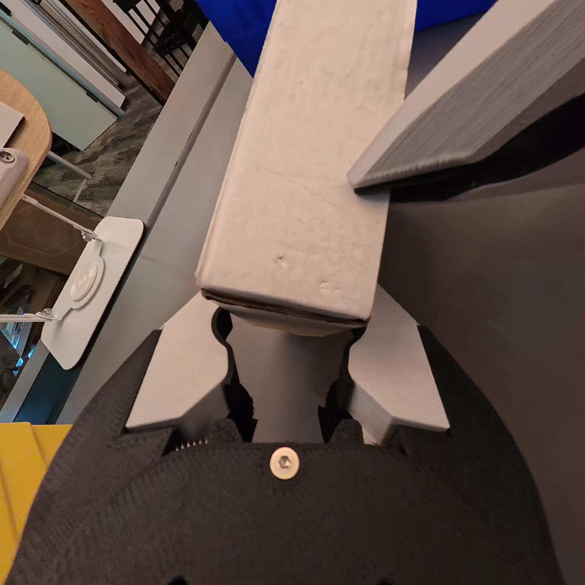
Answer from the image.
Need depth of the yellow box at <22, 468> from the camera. 18.0 cm
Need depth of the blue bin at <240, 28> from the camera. 27.1 cm
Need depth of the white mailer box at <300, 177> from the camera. 7.3 cm
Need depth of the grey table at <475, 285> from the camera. 14.0 cm
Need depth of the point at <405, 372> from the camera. 7.3 cm
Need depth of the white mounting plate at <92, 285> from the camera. 35.5 cm
